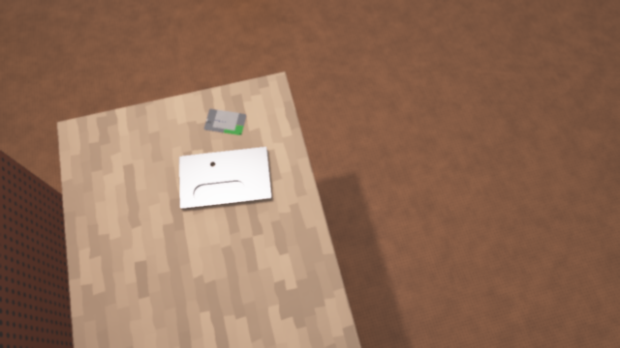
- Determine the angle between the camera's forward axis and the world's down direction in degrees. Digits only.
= 22
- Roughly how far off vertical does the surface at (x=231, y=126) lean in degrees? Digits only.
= 90
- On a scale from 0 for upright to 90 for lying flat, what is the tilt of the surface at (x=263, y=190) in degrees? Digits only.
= 90
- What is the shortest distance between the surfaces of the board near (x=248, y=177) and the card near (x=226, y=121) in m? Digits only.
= 0.042
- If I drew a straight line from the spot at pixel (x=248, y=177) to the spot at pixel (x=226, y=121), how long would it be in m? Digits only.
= 0.153
